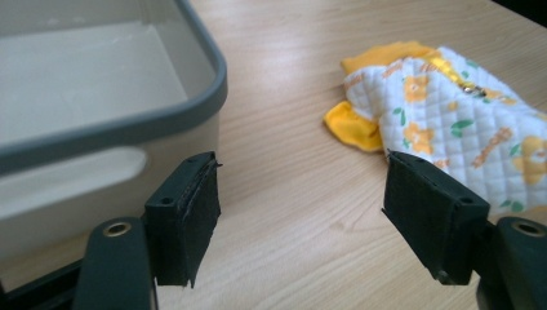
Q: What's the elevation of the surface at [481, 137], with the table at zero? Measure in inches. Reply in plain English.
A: It's 2.0 inches up.
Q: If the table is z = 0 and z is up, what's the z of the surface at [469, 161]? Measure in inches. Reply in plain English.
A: It's 1.4 inches up.
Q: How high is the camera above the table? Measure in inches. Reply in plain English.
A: It's 7.2 inches up.
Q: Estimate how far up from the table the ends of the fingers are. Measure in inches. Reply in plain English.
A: I'd estimate 3.6 inches.
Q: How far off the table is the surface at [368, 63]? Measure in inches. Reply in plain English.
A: Its height is 1.6 inches.
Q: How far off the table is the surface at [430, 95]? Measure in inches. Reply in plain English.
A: Its height is 1.8 inches.
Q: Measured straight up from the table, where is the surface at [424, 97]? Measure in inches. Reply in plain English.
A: It's 1.7 inches up.
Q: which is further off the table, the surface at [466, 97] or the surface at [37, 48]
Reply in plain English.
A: The surface at [466, 97] is higher.
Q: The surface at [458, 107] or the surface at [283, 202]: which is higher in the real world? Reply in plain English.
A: It's the surface at [458, 107].
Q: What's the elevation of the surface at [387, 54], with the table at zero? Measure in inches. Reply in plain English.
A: Its height is 1.9 inches.
